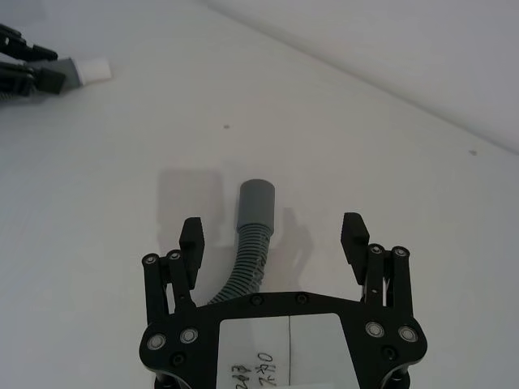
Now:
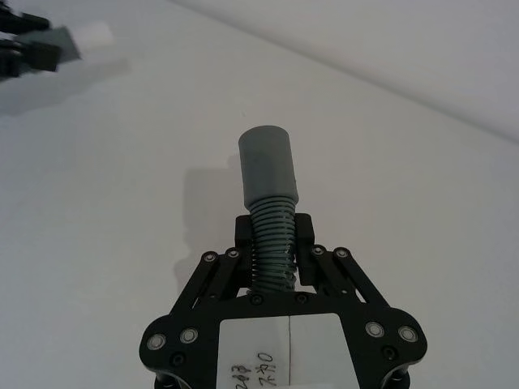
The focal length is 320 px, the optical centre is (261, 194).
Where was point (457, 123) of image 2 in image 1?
[411, 130]
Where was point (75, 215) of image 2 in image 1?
[86, 187]
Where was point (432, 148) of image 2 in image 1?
[389, 149]
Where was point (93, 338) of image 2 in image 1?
[101, 285]
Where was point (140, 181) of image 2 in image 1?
[143, 163]
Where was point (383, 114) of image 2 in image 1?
[350, 120]
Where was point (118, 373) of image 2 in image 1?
[122, 313]
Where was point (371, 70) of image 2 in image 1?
[342, 83]
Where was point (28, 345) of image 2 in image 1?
[47, 288]
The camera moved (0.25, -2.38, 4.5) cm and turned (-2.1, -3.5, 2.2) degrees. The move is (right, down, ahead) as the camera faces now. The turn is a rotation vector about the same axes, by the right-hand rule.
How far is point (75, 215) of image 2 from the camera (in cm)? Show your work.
Match in image 1: (86, 187)
Lens distortion: small
Without the rotation = (86, 187) rotated by (2.1, 3.5, -2.2) degrees = (110, 182)
Parallax in x = 110 - 75 = 35 px
Pixels from centre = 110 - 261 = -151 px
Depth = (focal length · move right - pixels from centre · move ahead) / parallax = (320 · 0.25 - (-151) · 4.5) / 35 = (80 - (-679.5)) / 35 = 759.5 / 35 = 21.7 cm
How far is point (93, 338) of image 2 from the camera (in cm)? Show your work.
Match in image 1: (101, 285)
Lens distortion: small
Without the rotation = (101, 285) rotated by (2.1, 3.5, -2.2) degrees = (129, 276)
Parallax in y = 276 - 338 = -62 px
Pixels from centre = 276 - 194 = 82 px
Depth = (focal length · move down - pixels from centre · move ahead) / parallax = (320 · (-2.38) - 82 · 4.5) / (-62) = (-761.6 - 369) / (-62) = -1130.6 / (-62) = 18.2 cm
